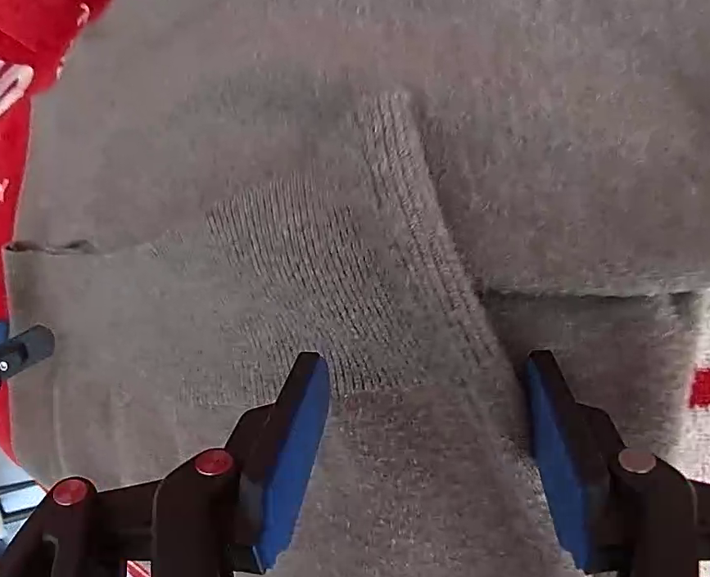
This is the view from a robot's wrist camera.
Query: what is distance of the spot at [680, 527] to the camera
Give it in cm. Digits only.
Result: 5.6
Query: Camera distance of the spot at [252, 519]? Give it in cm. Digits only.
Result: 7.3
Query: Could you tell me how far apart the spot at [401, 501] and the spot at [680, 527] really are? Give it in cm. Digits only.
Result: 9.7
Query: Is the gap between the camera and the spot at [445, 569] smaller than 5.7 cm? (Y/N)
Result: N
Query: In this image, is the spot at [401, 501] over 30 cm away from the camera? (Y/N)
Result: N
Query: The spot at [318, 574] or the spot at [501, 516]: which one is farther away from the camera?
Result: spot at [318, 574]
